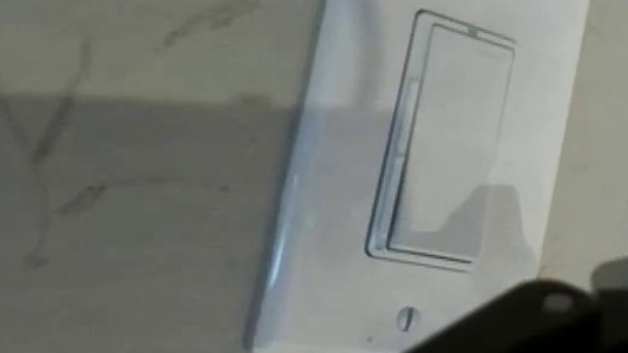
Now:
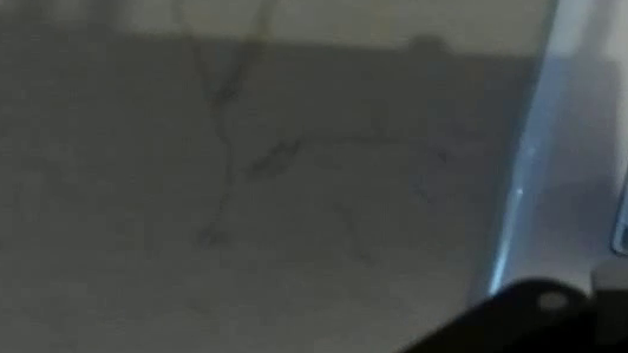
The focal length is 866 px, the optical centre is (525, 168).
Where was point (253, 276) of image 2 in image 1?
[69, 288]
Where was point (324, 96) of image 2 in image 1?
[121, 149]
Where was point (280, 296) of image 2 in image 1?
[92, 302]
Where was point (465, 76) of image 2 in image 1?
[238, 127]
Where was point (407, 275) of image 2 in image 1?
[197, 281]
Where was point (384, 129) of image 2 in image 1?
[172, 171]
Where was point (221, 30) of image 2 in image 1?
[35, 104]
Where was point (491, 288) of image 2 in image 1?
[268, 288]
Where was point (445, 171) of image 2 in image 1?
[225, 201]
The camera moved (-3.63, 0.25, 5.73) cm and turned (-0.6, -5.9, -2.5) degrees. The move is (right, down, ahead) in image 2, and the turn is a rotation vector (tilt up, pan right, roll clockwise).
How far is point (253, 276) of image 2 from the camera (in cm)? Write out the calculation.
Same point in image 1: (69, 288)
Lens distortion: small
Without the rotation = (69, 288) rotated by (0.6, 5.9, 2.5) degrees = (174, 256)
Shift in x = 174 - 253 = -79 px
Pixels from centre = 174 - 525 = -351 px
Depth = (focal length * move right - pixels from centre * move ahead) / shift = (866 * (-3.63) - (-351) * 5.73) / (-79) = (-3143.58 - (-2011.23)) / (-79) = -1132.35 / (-79) = 14.3 cm
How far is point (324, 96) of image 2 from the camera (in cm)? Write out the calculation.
Same point in image 1: (121, 149)
Lens distortion: small
Without the rotation = (121, 149) rotated by (0.6, 5.9, 2.5) degrees = (226, 126)
Shift in x = 226 - 324 = -98 px
Pixels from centre = 226 - 525 = -299 px
Depth = (focal length * move right - pixels from centre * move ahead) / shift = (866 * (-3.63) - (-299) * 5.73) / (-98) = (-3143.58 - (-1713.27)) / (-98) = -1430.31 / (-98) = 14.6 cm
